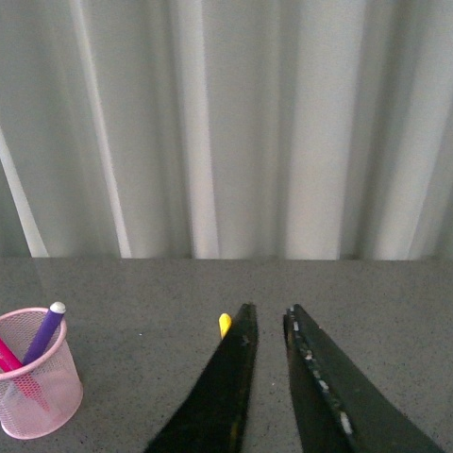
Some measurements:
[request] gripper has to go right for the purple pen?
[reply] no
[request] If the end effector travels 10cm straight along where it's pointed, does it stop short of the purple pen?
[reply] yes
